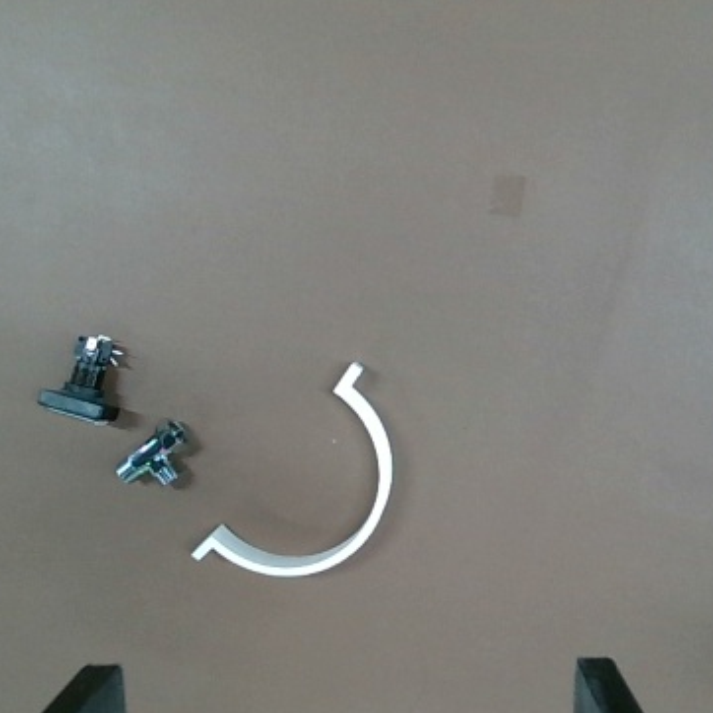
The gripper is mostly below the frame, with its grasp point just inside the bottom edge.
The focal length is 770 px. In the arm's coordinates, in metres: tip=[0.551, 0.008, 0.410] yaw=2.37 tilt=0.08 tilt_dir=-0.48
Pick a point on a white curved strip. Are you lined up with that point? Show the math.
White curved strip: pixel (223, 538)
Going straight down, the gripper lands at: (430, 411)
Gap right in the image ≈ -0.160 m
Gap up in the image ≈ -0.095 m
Image right, in the arm's axes = (cos(yaw), sin(yaw)) = (cos(2.37), sin(2.37)) = (-0.717, 0.697)
Image up, in the arm's axes = (-sin(yaw), cos(yaw)) = (-0.697, -0.717)
Move = gap right × image right + gap up × image up = -0.160 × (-0.717, 0.697) + (-0.095) × (-0.697, -0.717) = (0.181, -0.043) m
New position = tip + move = (0.551, 0.008) + (0.181, -0.043) = (0.732, -0.035) m
Distance to move = √(0.181² + (-0.043)²) = 0.186 m
Lined up (within 0.02 m)? 0.186 ≥ 0.02, so no
